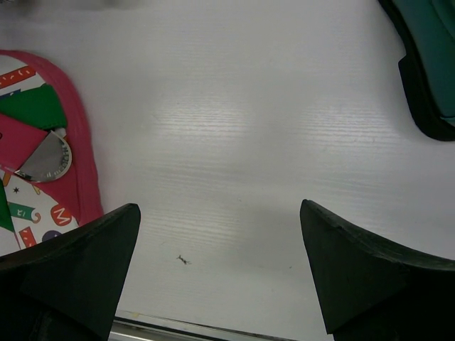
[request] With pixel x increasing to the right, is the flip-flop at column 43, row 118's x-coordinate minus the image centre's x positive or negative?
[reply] negative
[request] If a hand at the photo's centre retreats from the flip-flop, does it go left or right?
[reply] right
